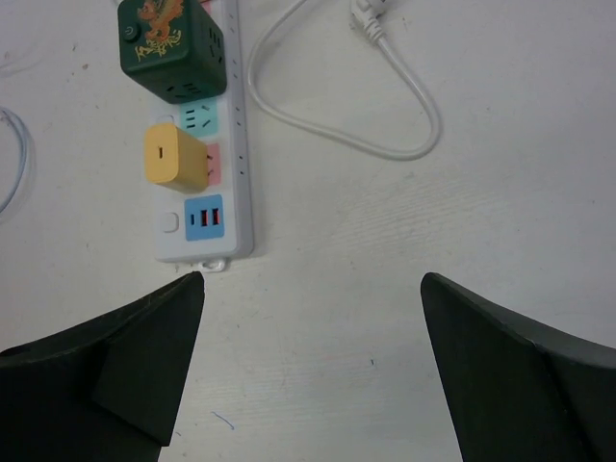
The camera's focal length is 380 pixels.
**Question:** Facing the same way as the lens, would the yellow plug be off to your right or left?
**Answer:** Left

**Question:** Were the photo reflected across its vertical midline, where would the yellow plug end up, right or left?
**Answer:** Right

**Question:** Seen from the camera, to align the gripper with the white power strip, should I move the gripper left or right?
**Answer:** Left

